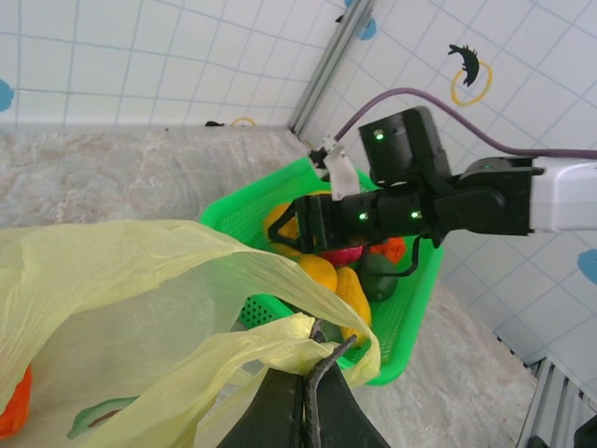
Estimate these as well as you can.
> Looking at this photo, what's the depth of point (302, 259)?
about 0.478 m
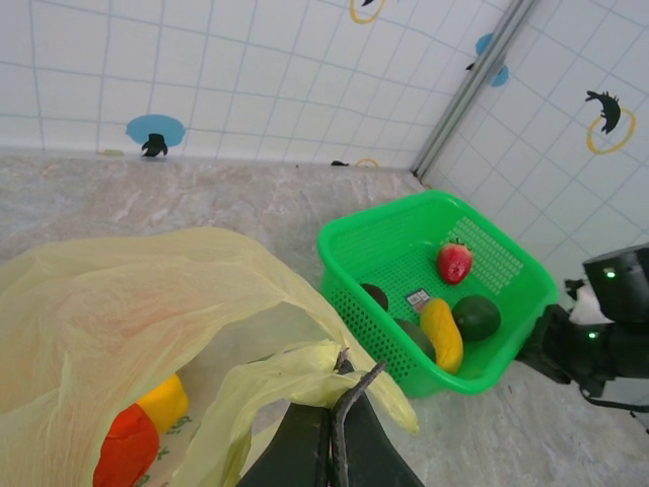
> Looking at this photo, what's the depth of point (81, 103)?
about 0.559 m
